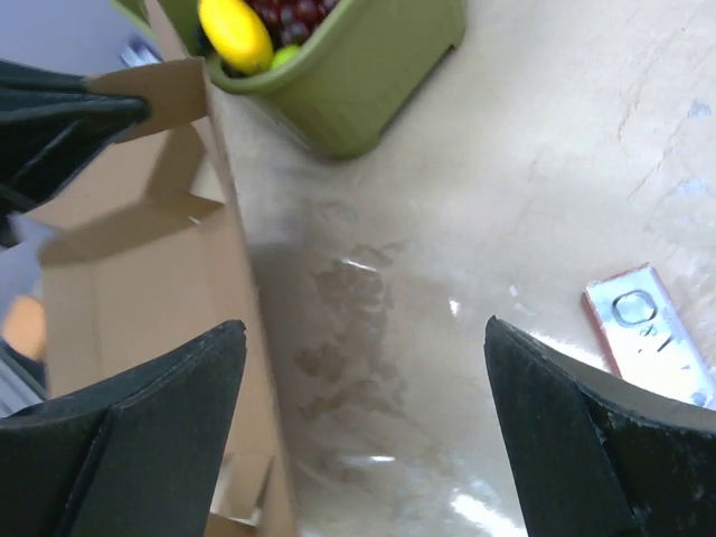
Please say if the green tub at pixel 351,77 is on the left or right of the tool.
The lateral correction needed for the green tub at pixel 351,77 is to the left.

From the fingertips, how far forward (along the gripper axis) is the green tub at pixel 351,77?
The green tub at pixel 351,77 lies ahead of the gripper tips, along the gripper axis, by 29.6 cm.

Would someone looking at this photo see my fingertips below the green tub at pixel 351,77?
Yes.

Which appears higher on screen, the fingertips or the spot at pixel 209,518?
The fingertips are higher in the image.

